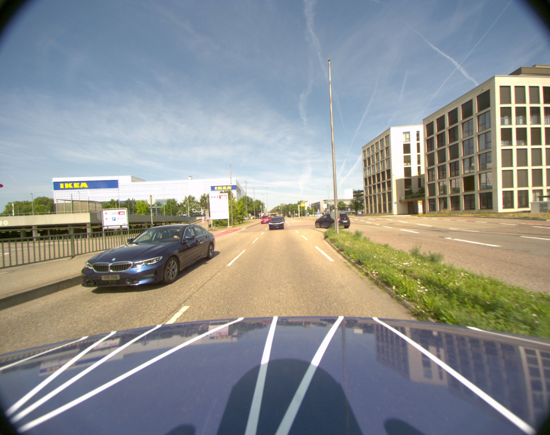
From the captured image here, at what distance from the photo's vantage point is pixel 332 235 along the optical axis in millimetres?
11209

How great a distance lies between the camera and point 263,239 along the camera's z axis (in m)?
14.8

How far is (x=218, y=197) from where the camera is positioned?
32.3 m

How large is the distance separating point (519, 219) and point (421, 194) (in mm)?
37056

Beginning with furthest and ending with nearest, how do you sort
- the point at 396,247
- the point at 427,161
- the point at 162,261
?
the point at 427,161
the point at 396,247
the point at 162,261

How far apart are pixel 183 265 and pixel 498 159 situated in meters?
49.9

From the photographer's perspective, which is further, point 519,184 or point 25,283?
point 519,184

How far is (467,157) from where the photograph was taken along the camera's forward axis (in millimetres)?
37499

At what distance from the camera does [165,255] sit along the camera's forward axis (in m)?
4.80

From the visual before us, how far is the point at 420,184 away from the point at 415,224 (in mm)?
46869

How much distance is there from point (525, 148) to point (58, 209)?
72.9 meters

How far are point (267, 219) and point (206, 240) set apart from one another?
1555 inches

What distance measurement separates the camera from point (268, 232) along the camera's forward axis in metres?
20.9

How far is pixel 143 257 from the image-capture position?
455 centimetres

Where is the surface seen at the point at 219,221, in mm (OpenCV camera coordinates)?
(-12019, 967, 41527)

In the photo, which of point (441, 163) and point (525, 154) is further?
point (441, 163)

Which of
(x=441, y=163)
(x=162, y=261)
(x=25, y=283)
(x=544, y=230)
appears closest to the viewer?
(x=162, y=261)

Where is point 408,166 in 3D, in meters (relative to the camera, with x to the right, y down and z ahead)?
(40.27, -15.29, 58.56)

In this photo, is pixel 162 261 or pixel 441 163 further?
pixel 441 163

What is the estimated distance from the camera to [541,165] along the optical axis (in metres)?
33.2

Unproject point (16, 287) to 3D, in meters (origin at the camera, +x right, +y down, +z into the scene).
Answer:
(-6.25, 1.69, 4.69)

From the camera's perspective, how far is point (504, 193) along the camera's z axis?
33056mm

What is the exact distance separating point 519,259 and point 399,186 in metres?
61.3
